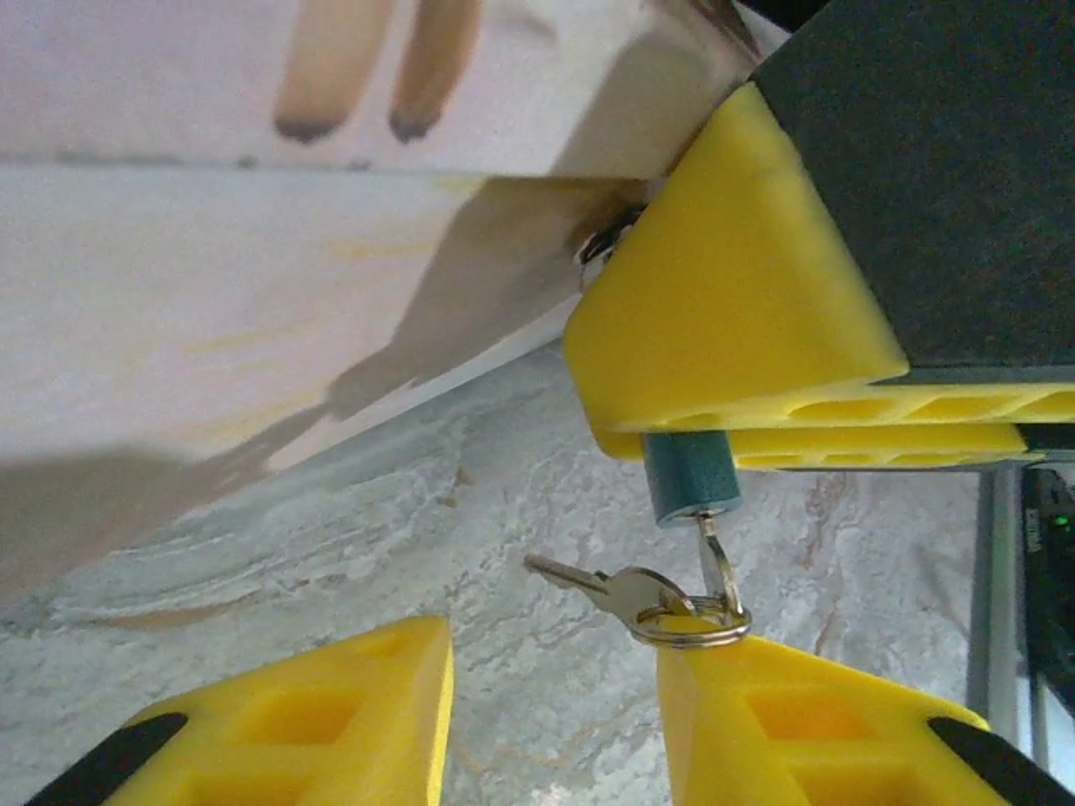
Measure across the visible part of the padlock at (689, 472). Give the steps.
Actual size ~ 1.2 cm
Endpoints: (649, 481), (733, 464)
Size in pixels = sqrt((733 - 649)**2 + (481 - 464)**2) = 86 px
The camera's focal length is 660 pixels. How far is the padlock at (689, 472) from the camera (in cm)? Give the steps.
Depth = focal length * actual size / size in pixels = 660 * 1.2 / 86 = 9.2 cm
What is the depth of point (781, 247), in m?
0.070
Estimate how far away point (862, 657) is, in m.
0.207
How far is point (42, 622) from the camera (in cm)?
9.1
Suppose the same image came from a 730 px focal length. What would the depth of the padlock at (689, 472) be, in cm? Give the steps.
Depth = focal length * actual size / size in pixels = 730 * 1.2 / 86 = 10.2 cm
